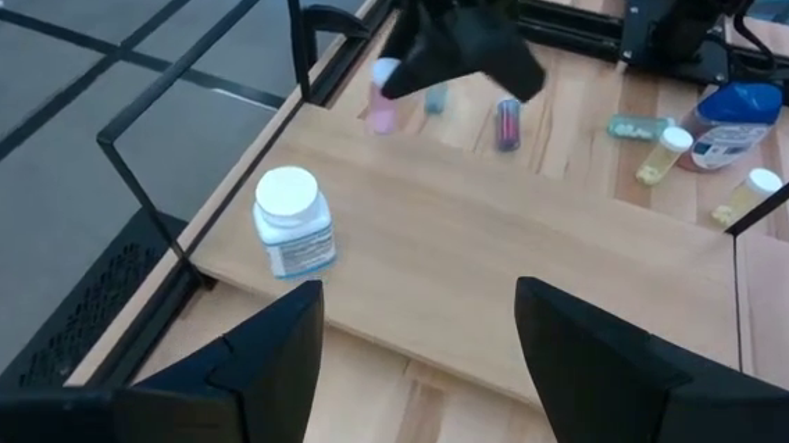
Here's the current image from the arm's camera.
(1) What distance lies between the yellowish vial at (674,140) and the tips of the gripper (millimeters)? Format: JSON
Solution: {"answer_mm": 416}
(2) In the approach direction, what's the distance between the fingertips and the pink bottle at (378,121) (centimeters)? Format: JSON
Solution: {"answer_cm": 29}
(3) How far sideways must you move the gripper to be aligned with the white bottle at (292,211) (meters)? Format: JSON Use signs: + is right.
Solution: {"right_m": -0.06}
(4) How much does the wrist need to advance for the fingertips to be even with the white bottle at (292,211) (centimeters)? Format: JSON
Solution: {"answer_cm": 16}
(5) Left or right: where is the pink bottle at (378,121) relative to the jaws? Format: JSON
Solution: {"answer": "left"}
